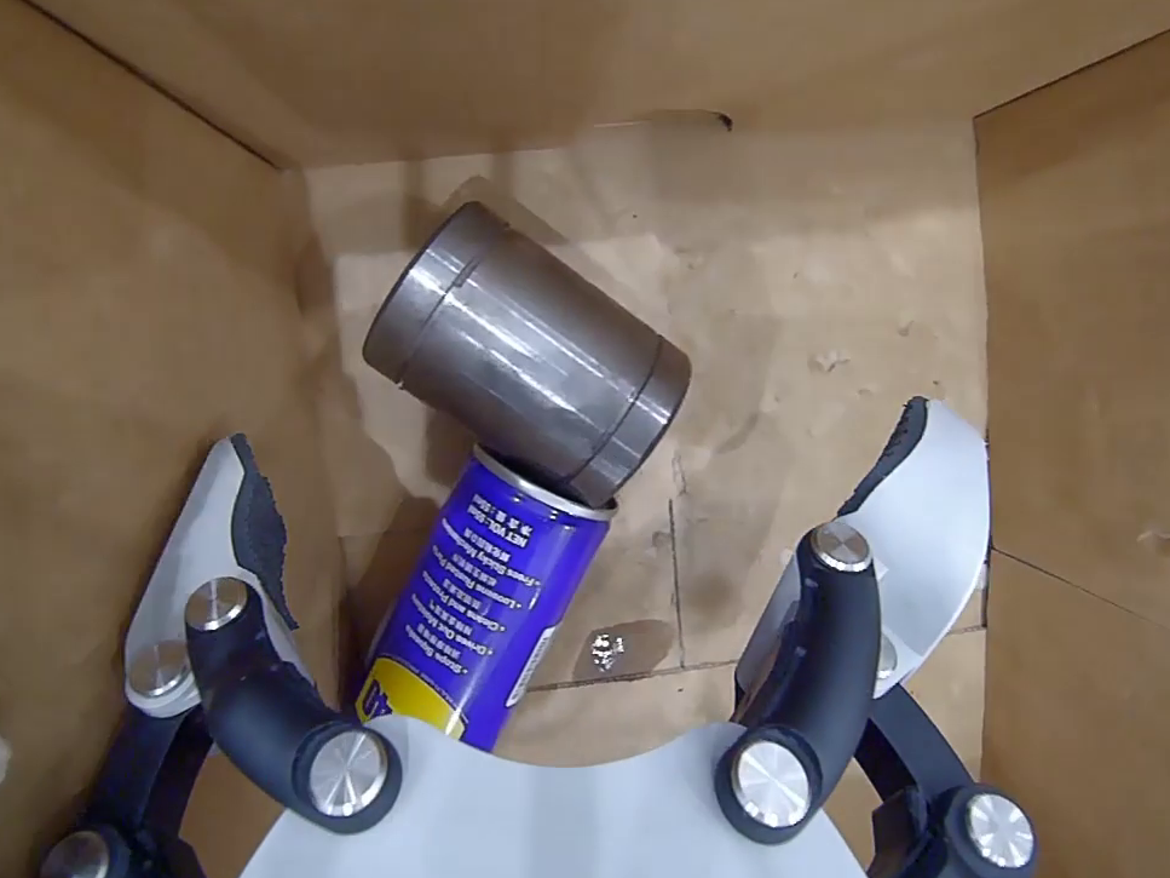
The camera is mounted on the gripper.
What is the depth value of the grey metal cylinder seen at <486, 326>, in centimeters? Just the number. 13.0
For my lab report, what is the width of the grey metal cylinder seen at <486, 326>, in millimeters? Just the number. 45
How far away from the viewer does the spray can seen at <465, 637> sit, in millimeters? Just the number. 146
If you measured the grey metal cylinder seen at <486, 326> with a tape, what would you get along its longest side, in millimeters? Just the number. 68
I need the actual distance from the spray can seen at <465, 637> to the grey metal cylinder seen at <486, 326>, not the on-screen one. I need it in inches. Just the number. 3.1
